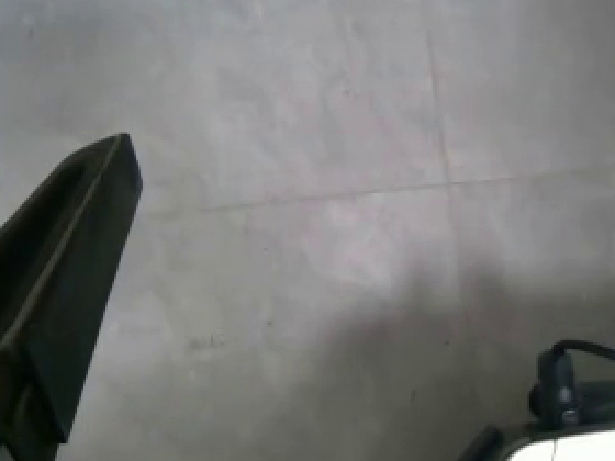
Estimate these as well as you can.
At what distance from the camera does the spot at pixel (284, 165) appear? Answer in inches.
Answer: 28.5 in
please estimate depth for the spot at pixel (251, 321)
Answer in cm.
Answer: 69.9 cm
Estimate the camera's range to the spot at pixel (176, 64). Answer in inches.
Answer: 29.3 in
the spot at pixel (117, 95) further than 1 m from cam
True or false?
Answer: False
